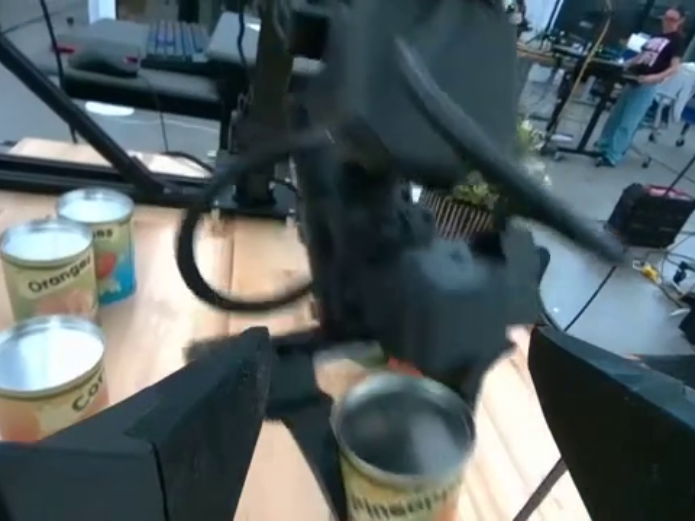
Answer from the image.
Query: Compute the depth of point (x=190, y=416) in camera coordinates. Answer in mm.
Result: About 66 mm.
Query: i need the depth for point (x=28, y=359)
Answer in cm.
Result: About 29.5 cm.
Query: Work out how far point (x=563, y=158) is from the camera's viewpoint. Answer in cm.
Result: About 451.8 cm.
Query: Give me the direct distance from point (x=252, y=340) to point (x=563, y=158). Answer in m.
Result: About 5.022 m.
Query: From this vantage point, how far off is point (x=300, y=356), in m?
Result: About 0.204 m.
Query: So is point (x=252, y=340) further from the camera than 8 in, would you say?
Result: Nope.
